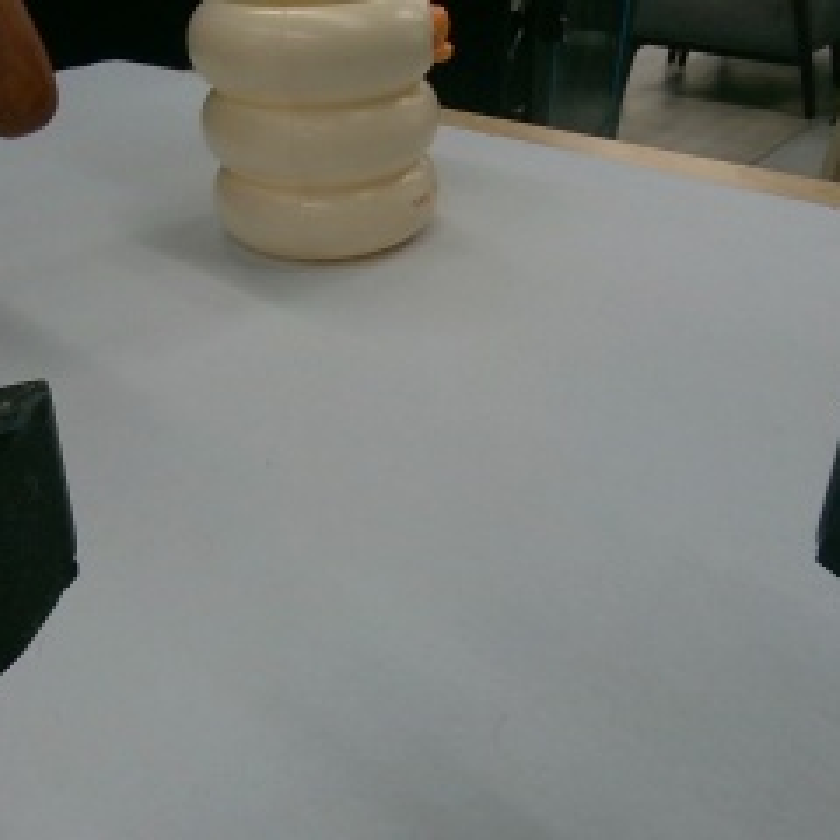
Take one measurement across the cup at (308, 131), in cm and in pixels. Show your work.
Real size ≈ 9.6 cm
Edge pixels: (204, 131), (435, 131)
Apparent size = 435 - 204 = 231 px
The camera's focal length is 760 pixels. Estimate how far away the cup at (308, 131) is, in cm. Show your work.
Depth = focal length · real size / apparent size = 760 · 9.6 / 231 = 31.6 cm
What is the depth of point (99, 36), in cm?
87.6
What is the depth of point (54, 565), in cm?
8.4
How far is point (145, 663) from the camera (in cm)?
16.9
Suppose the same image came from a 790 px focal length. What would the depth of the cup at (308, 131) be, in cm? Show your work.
Depth = focal length · real size / apparent size = 790 · 9.6 / 231 = 32.8 cm
